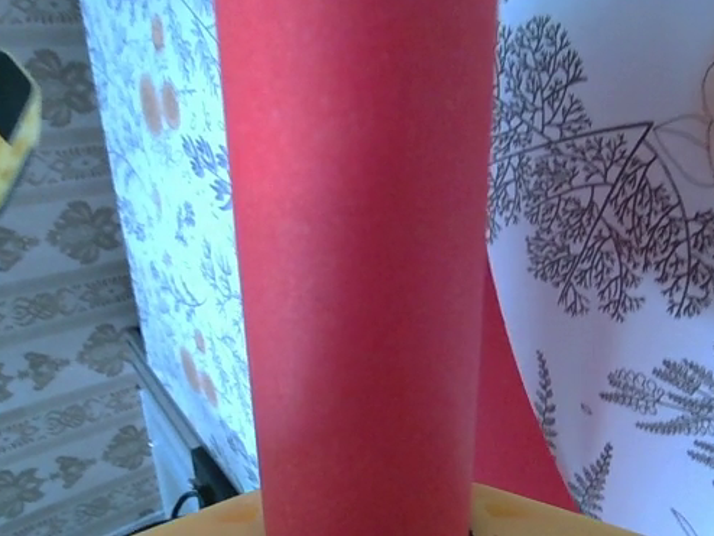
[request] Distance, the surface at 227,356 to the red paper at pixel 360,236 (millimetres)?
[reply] Close to 330 mm.
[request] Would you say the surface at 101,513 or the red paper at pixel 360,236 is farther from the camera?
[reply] My answer is the surface at 101,513.
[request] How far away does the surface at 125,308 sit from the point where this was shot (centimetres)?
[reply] It's 62.9 cm away.
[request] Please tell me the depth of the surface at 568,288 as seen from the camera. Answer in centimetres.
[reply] 13.7 cm, roughly.
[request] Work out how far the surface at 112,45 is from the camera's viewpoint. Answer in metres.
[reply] Estimated at 0.407 m.
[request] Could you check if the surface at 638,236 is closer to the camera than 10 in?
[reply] Yep
